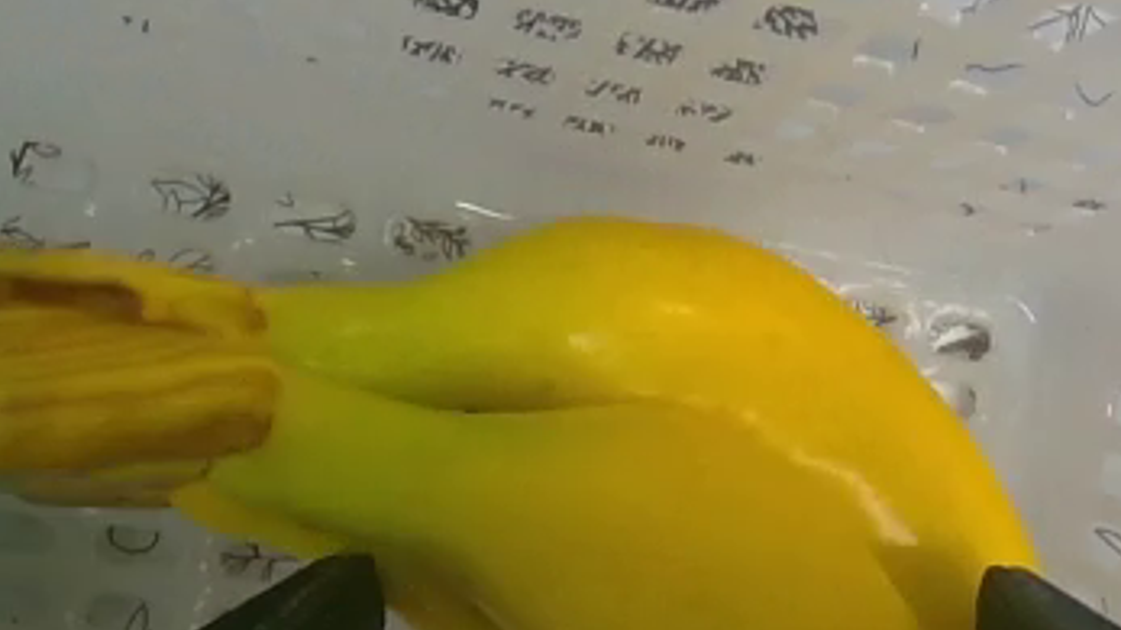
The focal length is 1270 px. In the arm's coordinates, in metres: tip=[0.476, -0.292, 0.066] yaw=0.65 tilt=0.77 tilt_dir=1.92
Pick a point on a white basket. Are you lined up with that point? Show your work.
White basket: at (1093, 1)
Where the gripper would land if lowered vertically: (673, 594)
Error right in the picture ≈ 0.035 m
Error up in the picture ≈ 0.065 m
Picture right, in the arm's axes = (cos(yaw), sin(yaw)) = (cos(0.65), sin(0.65)) = (0.796, 0.605)
Picture up, in the arm's axes = (-sin(yaw), cos(yaw)) = (-0.605, 0.796)
Move = error right × picture right + error up × picture up = 0.035 × (0.796, 0.605) + 0.065 × (-0.605, 0.796) = (-0.011, 0.073) m
New position = tip + move = (0.476, -0.292) + (-0.011, 0.073) = (0.465, -0.219) m
Distance to move = √((-0.011)² + 0.073²) = 0.074 m
Lined up (within 0.02 m)? 0.074 ≥ 0.02, so no
